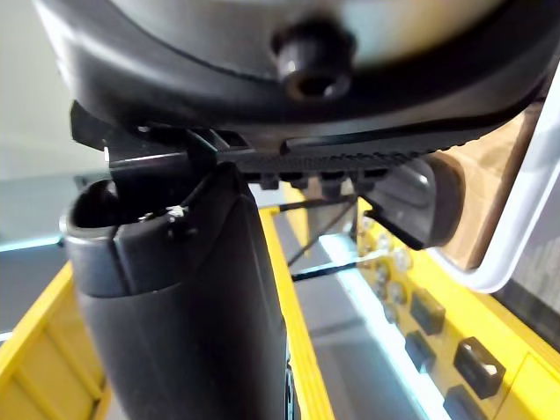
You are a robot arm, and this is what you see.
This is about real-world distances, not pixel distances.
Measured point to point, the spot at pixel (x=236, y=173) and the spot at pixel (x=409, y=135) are 0.046 m apart.
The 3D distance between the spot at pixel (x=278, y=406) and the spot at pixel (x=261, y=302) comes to 0.036 m.
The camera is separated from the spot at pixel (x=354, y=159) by 0.080 m.
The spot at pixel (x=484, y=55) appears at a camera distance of 0.051 m.
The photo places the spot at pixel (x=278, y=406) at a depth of 0.080 m.
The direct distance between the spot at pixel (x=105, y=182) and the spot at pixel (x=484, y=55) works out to 0.093 m.
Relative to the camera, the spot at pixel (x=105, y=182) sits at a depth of 0.073 m.
